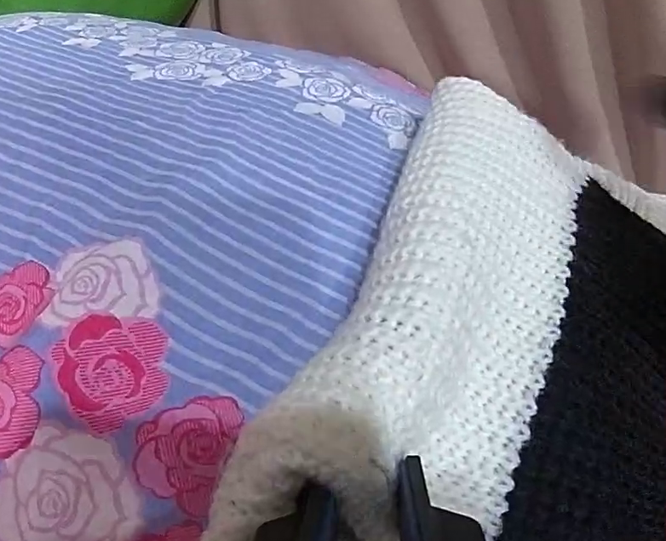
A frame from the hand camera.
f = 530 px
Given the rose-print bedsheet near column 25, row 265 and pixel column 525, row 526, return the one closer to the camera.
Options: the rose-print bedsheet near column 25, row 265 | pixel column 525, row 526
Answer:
pixel column 525, row 526
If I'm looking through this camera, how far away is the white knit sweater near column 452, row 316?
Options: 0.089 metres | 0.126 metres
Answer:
0.126 metres
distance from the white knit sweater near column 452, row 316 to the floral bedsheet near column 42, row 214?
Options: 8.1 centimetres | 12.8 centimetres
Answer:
12.8 centimetres
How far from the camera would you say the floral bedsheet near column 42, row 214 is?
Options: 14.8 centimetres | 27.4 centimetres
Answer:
14.8 centimetres
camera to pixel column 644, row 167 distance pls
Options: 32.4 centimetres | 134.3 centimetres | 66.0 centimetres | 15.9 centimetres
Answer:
32.4 centimetres
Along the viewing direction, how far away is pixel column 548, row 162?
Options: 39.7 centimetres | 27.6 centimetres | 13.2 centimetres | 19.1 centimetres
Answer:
19.1 centimetres
